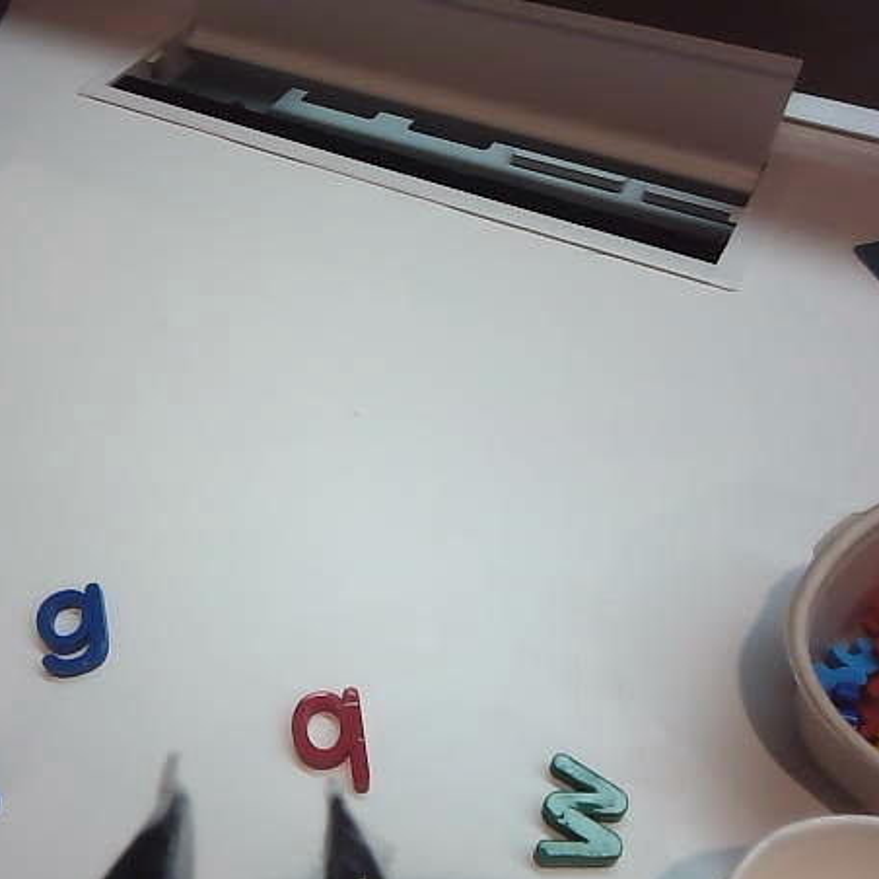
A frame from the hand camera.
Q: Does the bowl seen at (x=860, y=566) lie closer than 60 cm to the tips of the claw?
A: yep
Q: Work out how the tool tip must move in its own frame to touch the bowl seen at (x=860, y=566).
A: right 16.8 cm, down 8.9 cm, forward 15.9 cm
